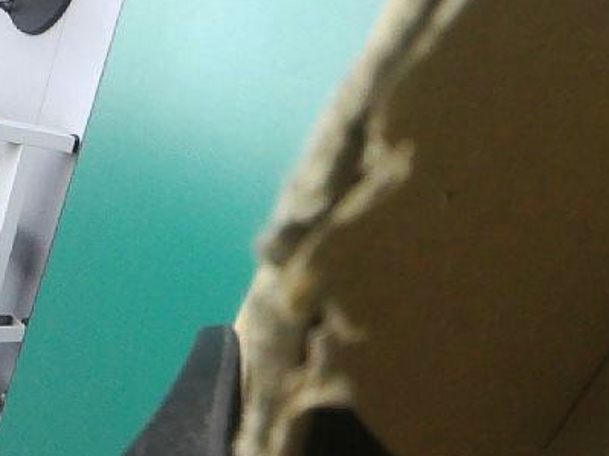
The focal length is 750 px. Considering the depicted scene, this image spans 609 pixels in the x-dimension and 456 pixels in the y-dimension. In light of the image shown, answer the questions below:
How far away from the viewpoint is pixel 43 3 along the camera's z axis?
2.226 m

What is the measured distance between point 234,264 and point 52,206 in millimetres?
1783

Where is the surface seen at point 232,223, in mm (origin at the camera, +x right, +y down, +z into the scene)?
(-40, -3, 423)

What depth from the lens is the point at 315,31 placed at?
0.393 meters

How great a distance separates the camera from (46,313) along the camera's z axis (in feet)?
1.818

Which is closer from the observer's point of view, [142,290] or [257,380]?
[257,380]

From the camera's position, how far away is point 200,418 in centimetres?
8.9

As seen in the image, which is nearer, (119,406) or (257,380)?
(257,380)

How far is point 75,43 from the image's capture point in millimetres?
2112

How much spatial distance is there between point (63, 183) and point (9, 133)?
8.45 inches

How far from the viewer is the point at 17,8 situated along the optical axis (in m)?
2.341

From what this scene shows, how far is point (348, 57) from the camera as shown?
0.376 meters

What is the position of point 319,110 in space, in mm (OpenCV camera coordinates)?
(8, -60, 386)

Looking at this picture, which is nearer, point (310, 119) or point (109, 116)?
point (310, 119)

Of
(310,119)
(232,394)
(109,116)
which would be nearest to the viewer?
(232,394)

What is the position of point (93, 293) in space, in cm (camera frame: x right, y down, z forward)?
(-14.5, 4.5, 51.5)

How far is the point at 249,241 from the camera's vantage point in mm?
412

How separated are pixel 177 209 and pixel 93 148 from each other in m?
0.115

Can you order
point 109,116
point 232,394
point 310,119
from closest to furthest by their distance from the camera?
point 232,394 < point 310,119 < point 109,116

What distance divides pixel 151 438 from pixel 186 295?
364 millimetres

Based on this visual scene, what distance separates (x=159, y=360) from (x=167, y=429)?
38.2 centimetres

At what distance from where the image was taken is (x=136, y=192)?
19.32 inches

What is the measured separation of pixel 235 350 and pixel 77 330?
44.5cm
